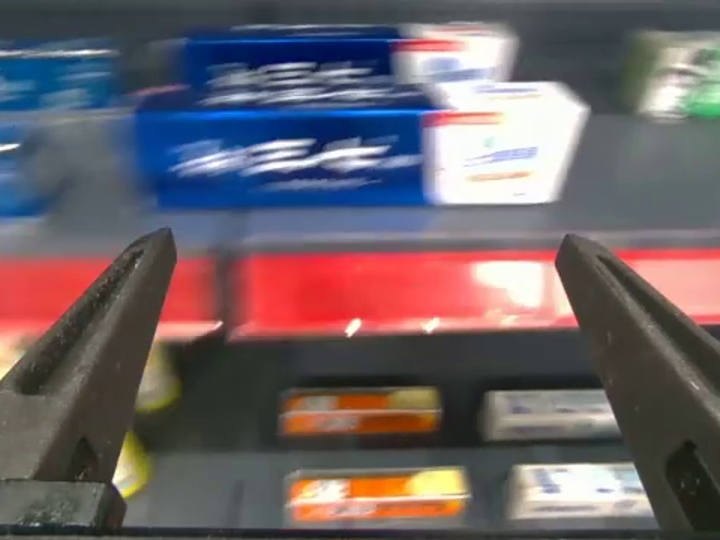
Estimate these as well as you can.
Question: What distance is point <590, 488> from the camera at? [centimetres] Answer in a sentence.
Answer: In this image, the depth of point <590, 488> is roughly 56.7 cm.

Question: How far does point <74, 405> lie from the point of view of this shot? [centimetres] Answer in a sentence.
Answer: Point <74, 405> is at a depth of 7.3 cm.

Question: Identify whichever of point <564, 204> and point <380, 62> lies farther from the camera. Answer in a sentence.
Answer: As for point <564, 204> and point <380, 62>, the farther away is point <380, 62>.

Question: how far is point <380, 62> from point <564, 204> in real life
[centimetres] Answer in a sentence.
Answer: The segment joining point <564, 204> and point <380, 62> has a length of 16.2 cm.

